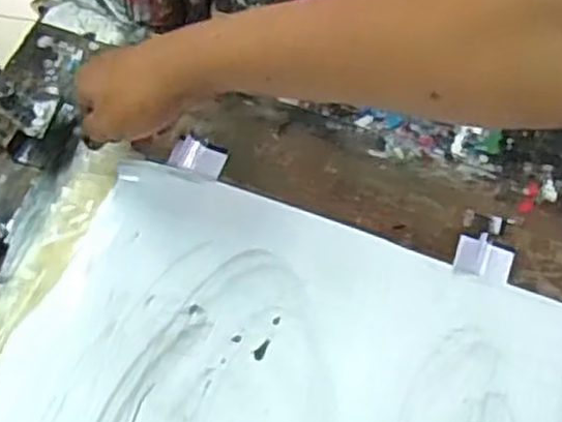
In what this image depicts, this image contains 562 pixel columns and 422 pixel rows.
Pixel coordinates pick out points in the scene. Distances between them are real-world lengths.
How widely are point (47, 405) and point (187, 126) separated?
23.6cm

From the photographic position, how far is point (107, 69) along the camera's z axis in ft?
1.604

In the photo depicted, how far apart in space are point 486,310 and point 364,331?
9.0 cm

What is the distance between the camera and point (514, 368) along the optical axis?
549mm

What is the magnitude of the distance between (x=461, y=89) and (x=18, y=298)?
0.357m

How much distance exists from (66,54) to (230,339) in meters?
0.291

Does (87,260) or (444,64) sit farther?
(87,260)

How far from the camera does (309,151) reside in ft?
2.051

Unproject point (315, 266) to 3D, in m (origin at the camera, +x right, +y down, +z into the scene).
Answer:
(0.025, 0.040, 0.576)

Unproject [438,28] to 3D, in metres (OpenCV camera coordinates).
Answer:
(0.080, -0.093, 0.386)

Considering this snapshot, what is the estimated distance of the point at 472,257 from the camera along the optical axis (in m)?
0.584

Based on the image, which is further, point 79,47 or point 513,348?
point 79,47

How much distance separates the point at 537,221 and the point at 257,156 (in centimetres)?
22.4

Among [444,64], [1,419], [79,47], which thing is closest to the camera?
[444,64]

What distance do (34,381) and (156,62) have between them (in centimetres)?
24.2

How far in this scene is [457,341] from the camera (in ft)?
1.825

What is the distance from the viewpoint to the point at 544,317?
56.3cm

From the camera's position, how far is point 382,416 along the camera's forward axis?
53.6 cm

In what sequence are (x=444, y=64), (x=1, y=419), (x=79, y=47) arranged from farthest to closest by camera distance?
(x=79, y=47) → (x=1, y=419) → (x=444, y=64)

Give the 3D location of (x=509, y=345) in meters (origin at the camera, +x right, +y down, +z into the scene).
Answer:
(0.161, 0.094, 0.555)

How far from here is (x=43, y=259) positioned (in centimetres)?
58.0

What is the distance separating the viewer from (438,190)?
1.996 feet

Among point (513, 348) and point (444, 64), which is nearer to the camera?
point (444, 64)
